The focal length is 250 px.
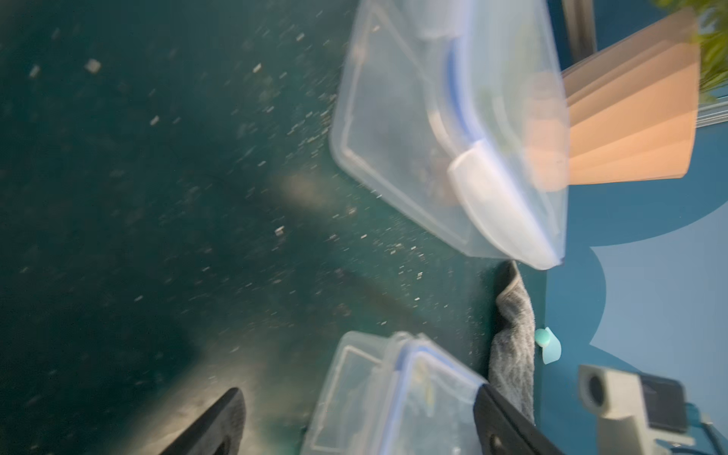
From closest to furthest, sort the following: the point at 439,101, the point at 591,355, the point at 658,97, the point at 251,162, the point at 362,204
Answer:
the point at 439,101 → the point at 251,162 → the point at 362,204 → the point at 658,97 → the point at 591,355

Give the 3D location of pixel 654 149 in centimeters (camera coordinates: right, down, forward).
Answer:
(37.5, -11.7, 32.4)

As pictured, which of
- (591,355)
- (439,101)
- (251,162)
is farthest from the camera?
(591,355)

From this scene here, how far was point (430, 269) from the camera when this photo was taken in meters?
0.236

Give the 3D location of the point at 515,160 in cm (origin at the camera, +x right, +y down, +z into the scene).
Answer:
(8.4, -4.3, 13.7)

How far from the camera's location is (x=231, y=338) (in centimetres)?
11.7

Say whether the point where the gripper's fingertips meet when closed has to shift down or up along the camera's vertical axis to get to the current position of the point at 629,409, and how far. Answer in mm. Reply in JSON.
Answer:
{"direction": "down", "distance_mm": 48}

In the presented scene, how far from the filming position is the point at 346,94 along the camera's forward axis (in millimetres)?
164

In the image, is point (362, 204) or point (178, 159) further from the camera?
point (362, 204)

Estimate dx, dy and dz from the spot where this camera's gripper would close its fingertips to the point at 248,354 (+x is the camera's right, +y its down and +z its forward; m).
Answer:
(-0.053, -0.002, 0.027)

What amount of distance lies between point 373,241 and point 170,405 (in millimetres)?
133

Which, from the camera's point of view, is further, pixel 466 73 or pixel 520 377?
pixel 520 377

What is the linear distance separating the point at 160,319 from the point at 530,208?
197mm

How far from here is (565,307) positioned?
583mm

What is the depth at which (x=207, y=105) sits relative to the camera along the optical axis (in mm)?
110

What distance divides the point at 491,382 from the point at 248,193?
34.2 cm

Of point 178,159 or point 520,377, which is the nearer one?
point 178,159

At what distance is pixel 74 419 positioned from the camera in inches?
3.26

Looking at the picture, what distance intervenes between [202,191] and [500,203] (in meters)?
0.148

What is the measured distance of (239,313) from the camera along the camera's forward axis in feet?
0.391

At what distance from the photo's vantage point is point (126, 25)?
0.092 m

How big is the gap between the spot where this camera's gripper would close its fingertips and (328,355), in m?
0.064

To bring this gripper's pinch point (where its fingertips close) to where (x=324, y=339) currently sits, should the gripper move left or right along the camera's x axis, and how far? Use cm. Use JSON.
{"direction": "left", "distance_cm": 2.1}

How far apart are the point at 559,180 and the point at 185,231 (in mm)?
281

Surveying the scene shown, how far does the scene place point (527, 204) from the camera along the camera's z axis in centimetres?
15.3

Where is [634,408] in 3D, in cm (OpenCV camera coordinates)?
(17.9, 9.7, 16.4)

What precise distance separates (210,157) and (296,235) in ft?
0.172
